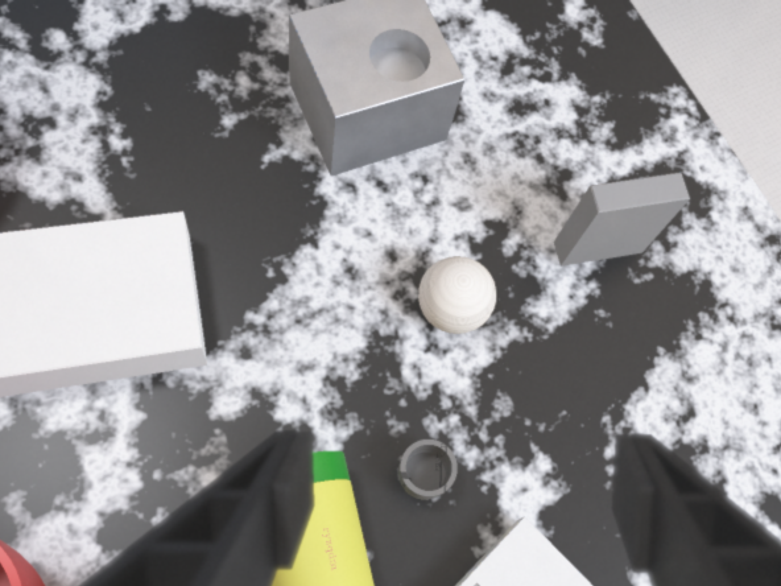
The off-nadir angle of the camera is 21 deg.
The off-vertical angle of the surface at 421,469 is 90 deg.
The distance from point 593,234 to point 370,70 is 6.0 inches.
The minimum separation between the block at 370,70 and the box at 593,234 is 3.7 inches.
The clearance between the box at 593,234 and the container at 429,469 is 5.4 inches.
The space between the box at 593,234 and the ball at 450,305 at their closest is 2.1 inches.
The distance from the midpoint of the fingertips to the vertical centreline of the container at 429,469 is 2.9 inches.
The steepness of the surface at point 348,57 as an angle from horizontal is 0 deg.
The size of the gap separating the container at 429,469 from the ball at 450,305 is 2.5 inches.
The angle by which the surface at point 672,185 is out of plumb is 90 deg.
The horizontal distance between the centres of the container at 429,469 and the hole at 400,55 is 8.8 inches.
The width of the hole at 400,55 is 1.3 inches.
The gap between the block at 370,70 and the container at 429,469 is 6.8 inches.
